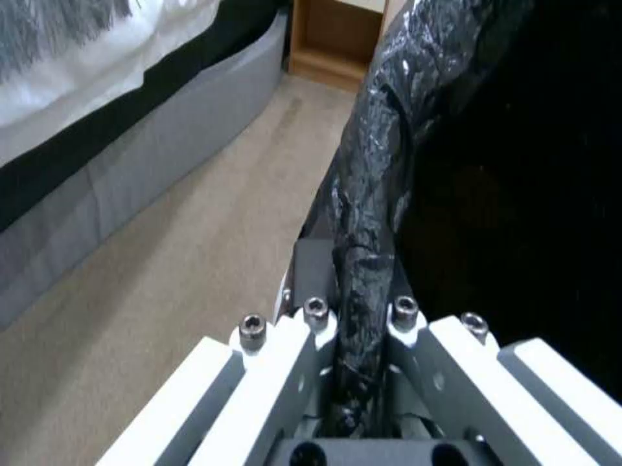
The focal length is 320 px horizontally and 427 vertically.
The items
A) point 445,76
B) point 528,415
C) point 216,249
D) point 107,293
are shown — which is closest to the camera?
point 528,415

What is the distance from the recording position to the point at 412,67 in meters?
0.110

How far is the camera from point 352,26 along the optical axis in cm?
160.3

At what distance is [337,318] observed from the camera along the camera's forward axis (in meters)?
0.097

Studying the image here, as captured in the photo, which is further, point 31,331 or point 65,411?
point 31,331

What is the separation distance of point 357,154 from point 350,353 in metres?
0.048

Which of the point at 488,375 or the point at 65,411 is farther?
the point at 65,411

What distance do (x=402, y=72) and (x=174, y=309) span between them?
0.591m

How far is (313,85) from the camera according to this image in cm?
144.1

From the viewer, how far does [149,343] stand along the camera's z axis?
0.550 meters

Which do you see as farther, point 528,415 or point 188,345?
point 188,345

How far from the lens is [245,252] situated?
729 millimetres

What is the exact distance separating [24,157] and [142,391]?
0.965 feet

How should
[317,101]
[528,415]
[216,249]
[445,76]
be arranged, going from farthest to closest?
[317,101]
[216,249]
[445,76]
[528,415]

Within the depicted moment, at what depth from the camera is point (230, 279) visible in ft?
2.206

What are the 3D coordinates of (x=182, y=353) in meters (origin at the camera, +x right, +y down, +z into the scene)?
(-0.223, 0.157, 0.549)

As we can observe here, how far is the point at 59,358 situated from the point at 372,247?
1.984 ft

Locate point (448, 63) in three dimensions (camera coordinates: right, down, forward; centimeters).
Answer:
(5.0, -4.6, 11.4)

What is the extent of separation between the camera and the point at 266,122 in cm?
114.6

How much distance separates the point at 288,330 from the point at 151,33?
58.7 centimetres

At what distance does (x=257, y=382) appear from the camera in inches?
2.85

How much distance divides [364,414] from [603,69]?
6.62 inches

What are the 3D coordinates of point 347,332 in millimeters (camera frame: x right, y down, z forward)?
(11, 22, 93)
